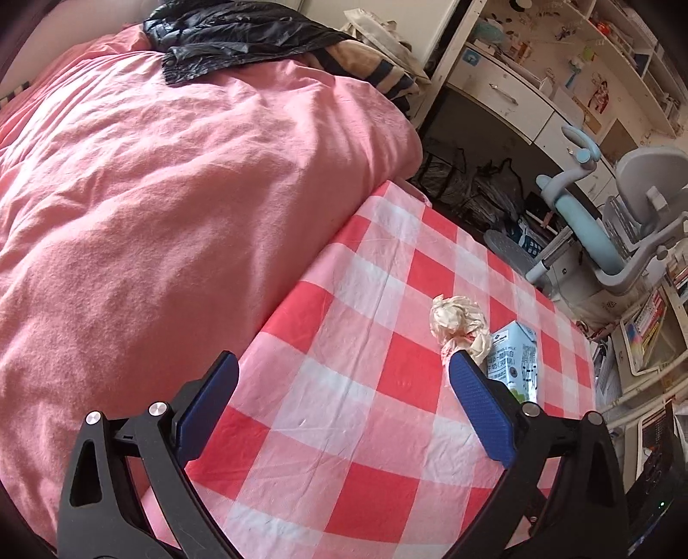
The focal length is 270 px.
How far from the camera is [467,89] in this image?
0.712m

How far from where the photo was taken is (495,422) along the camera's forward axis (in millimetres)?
69

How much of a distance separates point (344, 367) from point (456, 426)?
110mm

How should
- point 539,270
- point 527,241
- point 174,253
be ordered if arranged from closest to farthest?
point 174,253
point 539,270
point 527,241

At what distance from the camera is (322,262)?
0.732 feet

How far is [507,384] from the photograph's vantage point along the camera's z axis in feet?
0.583

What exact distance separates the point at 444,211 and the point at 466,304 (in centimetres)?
117.8

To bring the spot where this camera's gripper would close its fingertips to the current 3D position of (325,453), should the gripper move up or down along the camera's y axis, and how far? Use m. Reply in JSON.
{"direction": "down", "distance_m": 0.074}

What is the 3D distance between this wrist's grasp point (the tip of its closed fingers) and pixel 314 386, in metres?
0.051

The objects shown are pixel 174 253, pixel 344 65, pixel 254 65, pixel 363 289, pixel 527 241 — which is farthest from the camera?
pixel 527 241

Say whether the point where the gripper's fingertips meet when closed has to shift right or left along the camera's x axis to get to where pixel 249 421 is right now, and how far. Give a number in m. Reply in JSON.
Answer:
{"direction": "left", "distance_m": 0.055}

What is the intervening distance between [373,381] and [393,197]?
0.232 m

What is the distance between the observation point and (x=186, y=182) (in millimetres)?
154

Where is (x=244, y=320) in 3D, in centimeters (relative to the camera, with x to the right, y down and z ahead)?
(-6.6, 2.7, 16.8)

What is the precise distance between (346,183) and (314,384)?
0.210 m

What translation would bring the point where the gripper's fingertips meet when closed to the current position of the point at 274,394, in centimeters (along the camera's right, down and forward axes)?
(-4.1, 3.6, 1.8)

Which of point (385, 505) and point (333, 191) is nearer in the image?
point (385, 505)

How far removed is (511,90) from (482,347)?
1007mm

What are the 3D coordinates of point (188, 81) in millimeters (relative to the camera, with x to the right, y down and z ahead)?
(-223, -288, 254)

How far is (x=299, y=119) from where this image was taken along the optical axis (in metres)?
0.276

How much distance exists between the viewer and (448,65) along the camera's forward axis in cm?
63.1

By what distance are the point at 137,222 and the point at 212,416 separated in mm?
127

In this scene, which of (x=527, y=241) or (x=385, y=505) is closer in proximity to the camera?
(x=385, y=505)

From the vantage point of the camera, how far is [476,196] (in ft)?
3.905

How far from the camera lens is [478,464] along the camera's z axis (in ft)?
0.529

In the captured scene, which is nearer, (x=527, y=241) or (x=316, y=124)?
(x=316, y=124)

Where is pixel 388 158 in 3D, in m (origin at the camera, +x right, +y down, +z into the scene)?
(0.068, -0.180, 0.360)
